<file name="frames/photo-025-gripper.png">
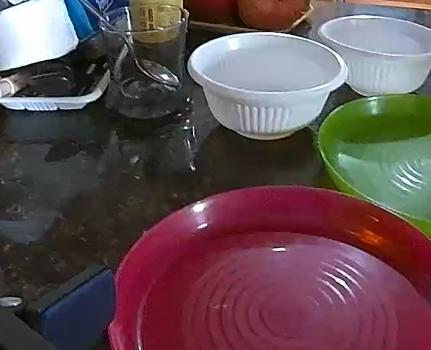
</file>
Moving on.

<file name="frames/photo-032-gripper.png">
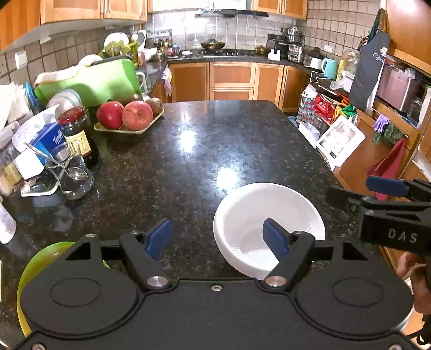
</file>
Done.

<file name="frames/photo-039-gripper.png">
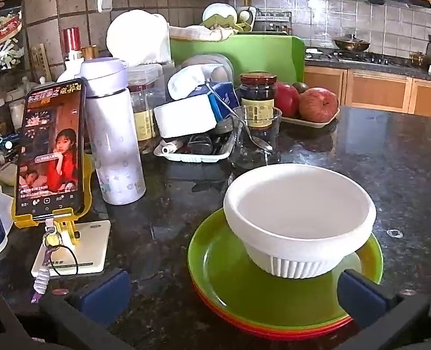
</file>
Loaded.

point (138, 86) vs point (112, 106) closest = point (112, 106)
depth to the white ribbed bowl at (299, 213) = 30.4 centimeters
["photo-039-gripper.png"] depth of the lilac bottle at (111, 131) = 38.3 centimeters
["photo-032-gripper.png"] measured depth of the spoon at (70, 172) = 30.9 centimeters
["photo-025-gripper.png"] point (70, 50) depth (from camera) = 43.5 centimeters
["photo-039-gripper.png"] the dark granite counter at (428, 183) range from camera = 44.1 centimeters
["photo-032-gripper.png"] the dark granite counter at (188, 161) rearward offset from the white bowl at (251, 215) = 14.7 centimeters
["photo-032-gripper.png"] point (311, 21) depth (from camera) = 192.6 centimeters
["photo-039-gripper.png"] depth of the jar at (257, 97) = 53.1 centimeters
